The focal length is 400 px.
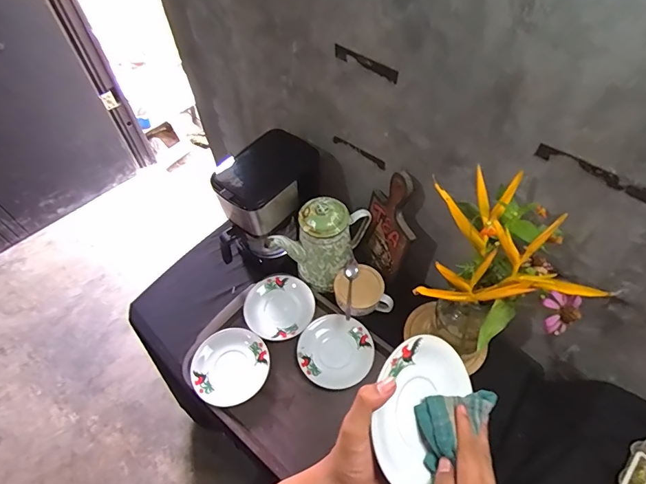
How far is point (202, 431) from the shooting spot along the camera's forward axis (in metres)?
1.253

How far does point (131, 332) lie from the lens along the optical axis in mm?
1421

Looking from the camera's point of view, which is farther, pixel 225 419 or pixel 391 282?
pixel 391 282

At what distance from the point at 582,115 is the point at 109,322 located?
1499mm

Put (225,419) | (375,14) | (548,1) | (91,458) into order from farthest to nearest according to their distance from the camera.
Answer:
(91,458), (225,419), (375,14), (548,1)

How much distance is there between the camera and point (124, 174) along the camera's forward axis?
1720 millimetres

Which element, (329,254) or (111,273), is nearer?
(329,254)

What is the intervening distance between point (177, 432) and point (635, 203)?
4.252 feet

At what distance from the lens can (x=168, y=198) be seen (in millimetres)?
1967

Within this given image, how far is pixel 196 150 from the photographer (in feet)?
7.333

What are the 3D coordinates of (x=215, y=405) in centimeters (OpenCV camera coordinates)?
(-19.2, 29.2, 71.2)

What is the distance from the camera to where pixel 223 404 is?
713mm

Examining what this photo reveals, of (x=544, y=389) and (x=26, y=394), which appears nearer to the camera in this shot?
(x=544, y=389)

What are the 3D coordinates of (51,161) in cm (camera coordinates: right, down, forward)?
(-99.3, -29.4, 145.8)

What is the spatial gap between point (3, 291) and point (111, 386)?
538 mm

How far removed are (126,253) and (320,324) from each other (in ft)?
3.672

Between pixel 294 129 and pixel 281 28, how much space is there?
0.665 feet

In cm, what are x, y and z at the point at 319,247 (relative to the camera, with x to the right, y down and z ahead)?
(-0.7, 1.1, 75.3)

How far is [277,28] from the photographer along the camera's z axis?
2.191 ft

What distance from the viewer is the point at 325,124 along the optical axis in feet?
2.504

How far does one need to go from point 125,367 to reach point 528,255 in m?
1.333

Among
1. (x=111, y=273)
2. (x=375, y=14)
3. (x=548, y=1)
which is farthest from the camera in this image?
(x=111, y=273)

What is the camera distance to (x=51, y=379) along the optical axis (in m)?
1.298
